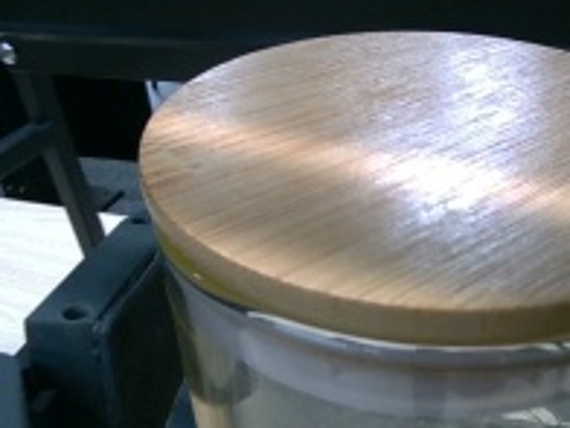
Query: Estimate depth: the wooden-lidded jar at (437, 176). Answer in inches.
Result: ~2.5 inches.
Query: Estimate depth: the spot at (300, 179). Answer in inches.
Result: ~2.5 inches.
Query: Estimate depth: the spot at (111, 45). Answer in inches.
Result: ~9.4 inches.
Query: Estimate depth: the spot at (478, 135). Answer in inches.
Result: ~2.8 inches.
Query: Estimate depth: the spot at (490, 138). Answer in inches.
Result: ~2.7 inches.
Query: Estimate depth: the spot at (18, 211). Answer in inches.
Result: ~19.9 inches.
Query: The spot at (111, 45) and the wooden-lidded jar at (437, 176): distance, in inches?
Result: ~7.9 inches.
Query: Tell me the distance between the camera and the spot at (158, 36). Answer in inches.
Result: ~9.0 inches.
